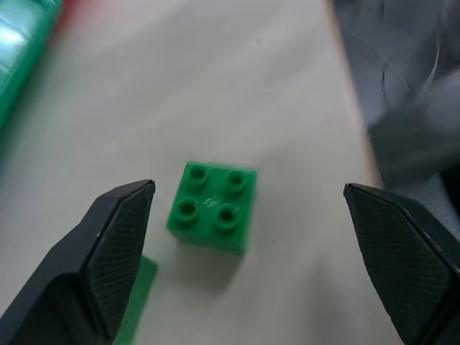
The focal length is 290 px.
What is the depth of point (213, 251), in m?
0.129
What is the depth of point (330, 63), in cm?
18.2
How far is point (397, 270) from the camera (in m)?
0.071
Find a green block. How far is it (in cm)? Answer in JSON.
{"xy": [210, 213], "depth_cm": 12.0}
